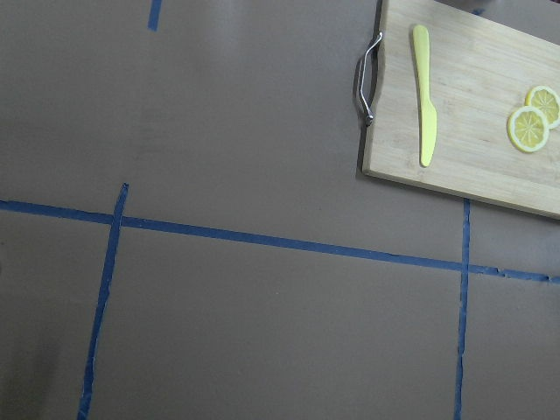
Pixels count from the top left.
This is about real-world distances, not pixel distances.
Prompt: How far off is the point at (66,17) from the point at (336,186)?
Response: Close to 331 millimetres.

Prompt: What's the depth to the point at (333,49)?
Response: The depth is 483 millimetres.

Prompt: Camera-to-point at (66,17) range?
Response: That's 410 millimetres.

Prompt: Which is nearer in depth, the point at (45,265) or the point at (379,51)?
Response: The point at (45,265), it seems.

